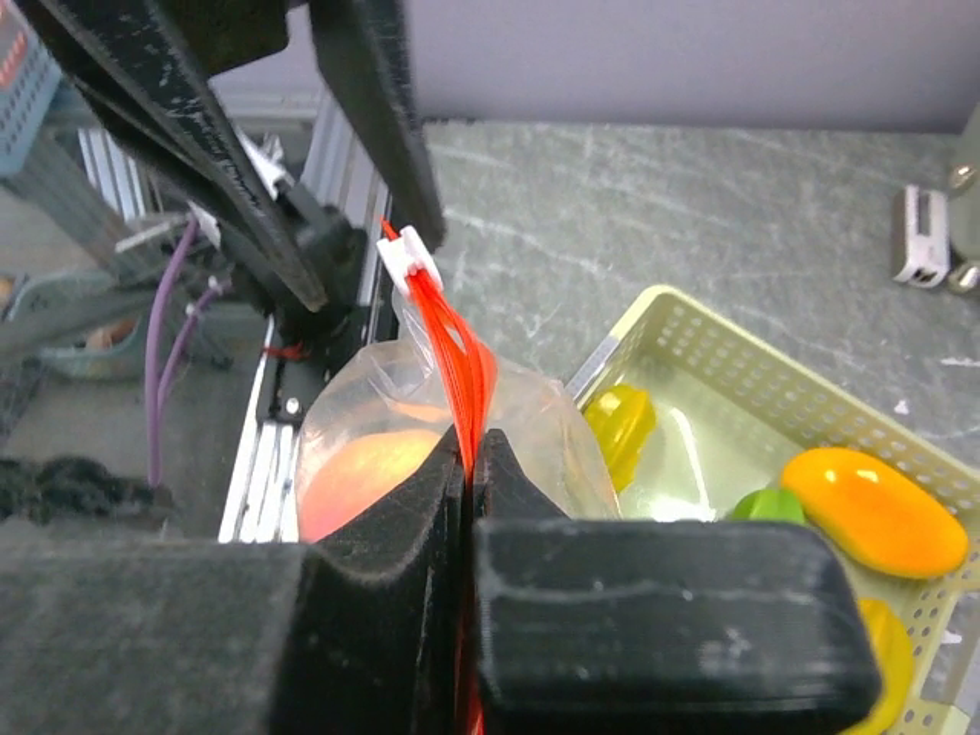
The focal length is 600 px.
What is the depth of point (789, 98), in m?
0.648
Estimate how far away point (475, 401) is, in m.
0.129
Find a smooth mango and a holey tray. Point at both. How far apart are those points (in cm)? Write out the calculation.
Smooth mango: at (873, 512), depth ≈ 41.4 cm
Holey tray: at (740, 409), depth ≈ 49.9 cm
Gap in the image plane ≈ 8.9 cm
Depth gap = 49.9 - 41.4 = 8.5 cm
Straight-line distance = sqrt(gap in the image plane^2 + depth gap^2) = sqrt(8.9^2 + 8.5^2) = 12.3 cm
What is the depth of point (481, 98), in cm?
66.2
